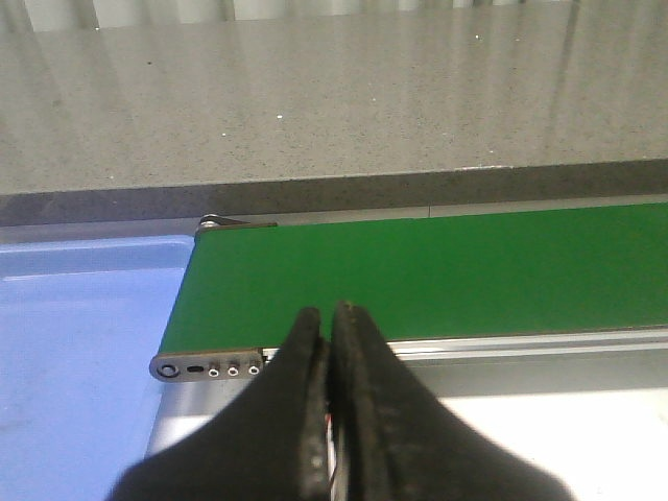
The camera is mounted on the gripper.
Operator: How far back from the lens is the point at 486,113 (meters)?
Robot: Roughly 0.616 m.
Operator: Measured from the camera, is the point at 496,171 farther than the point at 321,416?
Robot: Yep
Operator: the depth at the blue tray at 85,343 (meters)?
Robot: The depth is 0.475 m.
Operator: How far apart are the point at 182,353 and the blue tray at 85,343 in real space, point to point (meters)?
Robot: roughly 0.159 m
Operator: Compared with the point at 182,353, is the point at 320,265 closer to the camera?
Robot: Nope
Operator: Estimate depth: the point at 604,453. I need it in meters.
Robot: Maybe 0.365 m.
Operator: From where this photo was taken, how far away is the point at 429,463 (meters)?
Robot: I'd estimate 0.063 m.
